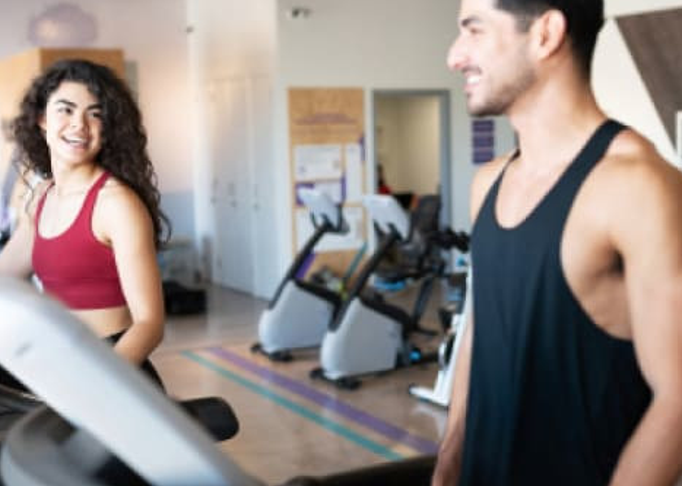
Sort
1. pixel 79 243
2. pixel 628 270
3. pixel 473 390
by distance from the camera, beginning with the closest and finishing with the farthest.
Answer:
1. pixel 628 270
2. pixel 473 390
3. pixel 79 243

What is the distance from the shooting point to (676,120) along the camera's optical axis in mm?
8020

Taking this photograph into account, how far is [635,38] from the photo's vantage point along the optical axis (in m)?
8.05

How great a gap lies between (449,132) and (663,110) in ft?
10.7

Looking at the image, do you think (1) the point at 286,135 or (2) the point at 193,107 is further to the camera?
(2) the point at 193,107

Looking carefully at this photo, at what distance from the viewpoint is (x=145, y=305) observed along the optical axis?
257 centimetres

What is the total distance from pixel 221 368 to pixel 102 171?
478 cm

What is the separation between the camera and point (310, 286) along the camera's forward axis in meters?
7.56

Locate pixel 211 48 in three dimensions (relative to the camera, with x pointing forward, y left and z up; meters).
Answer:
(11.29, 1.37, 2.06)

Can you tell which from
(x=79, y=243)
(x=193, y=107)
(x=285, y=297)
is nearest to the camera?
(x=79, y=243)

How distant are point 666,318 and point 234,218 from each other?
987 centimetres

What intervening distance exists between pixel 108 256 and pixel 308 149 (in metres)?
7.44

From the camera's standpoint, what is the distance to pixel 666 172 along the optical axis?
1434 mm

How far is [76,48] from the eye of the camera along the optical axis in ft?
32.9

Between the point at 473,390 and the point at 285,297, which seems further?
the point at 285,297

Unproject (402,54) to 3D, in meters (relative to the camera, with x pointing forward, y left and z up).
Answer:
(10.60, -0.62, 1.90)

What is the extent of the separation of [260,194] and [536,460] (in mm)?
8964

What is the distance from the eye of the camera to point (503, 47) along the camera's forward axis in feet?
5.05

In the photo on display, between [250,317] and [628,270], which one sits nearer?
[628,270]

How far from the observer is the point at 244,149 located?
10.7 meters

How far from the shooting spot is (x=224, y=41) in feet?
36.0

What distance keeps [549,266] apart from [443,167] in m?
9.60

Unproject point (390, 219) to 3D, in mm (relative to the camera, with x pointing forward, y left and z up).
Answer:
(6940, -330, 155)
